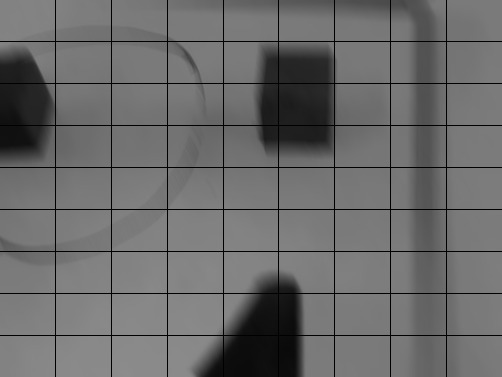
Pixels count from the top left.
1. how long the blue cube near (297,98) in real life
Maybe 6.7 cm.
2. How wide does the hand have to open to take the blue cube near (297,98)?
Roughly 4.8 cm.
